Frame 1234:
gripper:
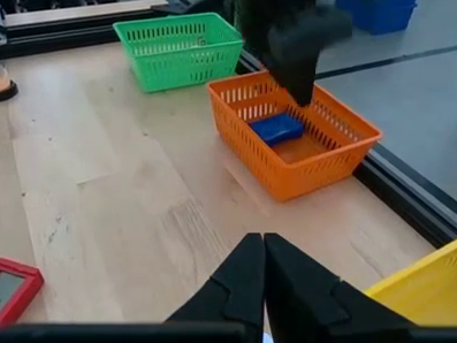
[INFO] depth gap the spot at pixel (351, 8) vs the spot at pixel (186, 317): 2.65 m
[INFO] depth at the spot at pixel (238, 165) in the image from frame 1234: 0.39 m
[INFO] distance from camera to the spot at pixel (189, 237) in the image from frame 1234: 0.31 m
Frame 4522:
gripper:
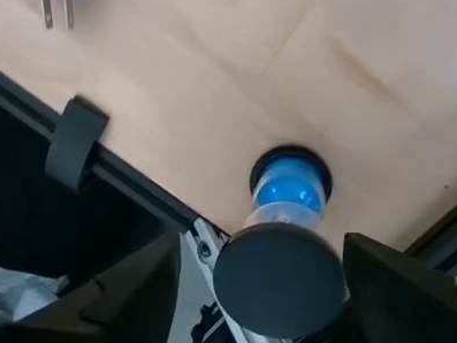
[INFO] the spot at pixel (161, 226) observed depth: 0.28 m
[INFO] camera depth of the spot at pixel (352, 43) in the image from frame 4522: 0.19 m
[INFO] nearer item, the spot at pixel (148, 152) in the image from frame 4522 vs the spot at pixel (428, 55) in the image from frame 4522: the spot at pixel (428, 55) in the image from frame 4522
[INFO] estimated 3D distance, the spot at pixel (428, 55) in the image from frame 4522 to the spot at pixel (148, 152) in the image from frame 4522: 0.16 m
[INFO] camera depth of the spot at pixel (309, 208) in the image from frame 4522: 0.19 m
